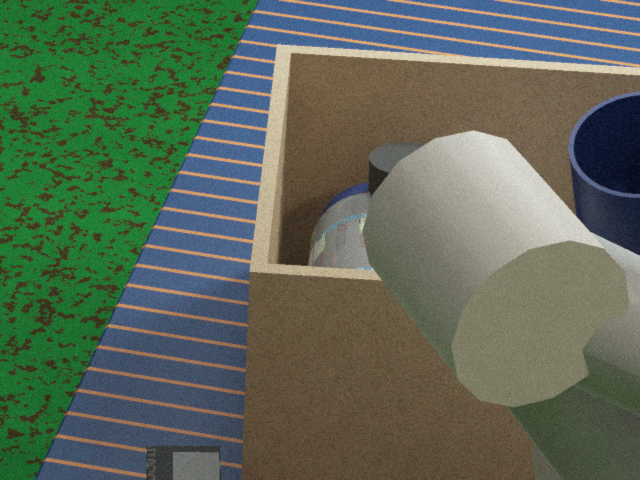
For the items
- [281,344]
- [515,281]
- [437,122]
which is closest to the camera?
[515,281]

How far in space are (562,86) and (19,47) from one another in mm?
1792

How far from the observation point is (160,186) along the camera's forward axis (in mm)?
3260

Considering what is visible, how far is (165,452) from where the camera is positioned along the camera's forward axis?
166.8 cm

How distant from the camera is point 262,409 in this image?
164.8 cm

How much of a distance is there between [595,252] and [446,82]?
1.708 feet

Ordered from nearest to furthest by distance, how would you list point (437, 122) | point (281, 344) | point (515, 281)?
point (515, 281) → point (281, 344) → point (437, 122)

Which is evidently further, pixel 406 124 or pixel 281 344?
pixel 406 124

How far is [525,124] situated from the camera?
1.823 meters

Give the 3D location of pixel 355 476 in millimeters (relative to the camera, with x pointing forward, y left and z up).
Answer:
(1673, -21, -142)

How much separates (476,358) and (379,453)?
14.36 inches

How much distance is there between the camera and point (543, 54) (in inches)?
84.82

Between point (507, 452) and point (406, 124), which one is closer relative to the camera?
point (507, 452)

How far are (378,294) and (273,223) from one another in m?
0.104

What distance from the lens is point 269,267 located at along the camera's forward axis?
5.244 feet

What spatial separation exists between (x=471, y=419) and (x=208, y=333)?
25.1 cm

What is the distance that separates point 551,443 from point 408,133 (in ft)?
1.528

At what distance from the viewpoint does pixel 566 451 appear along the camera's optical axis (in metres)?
1.404

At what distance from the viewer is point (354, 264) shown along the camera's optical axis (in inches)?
67.33

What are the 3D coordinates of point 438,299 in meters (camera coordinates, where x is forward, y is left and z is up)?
(1.306, -0.055, -0.028)

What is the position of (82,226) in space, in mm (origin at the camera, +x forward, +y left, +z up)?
(3183, 271, 15)

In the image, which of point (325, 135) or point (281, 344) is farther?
point (325, 135)

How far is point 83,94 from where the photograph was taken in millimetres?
3423
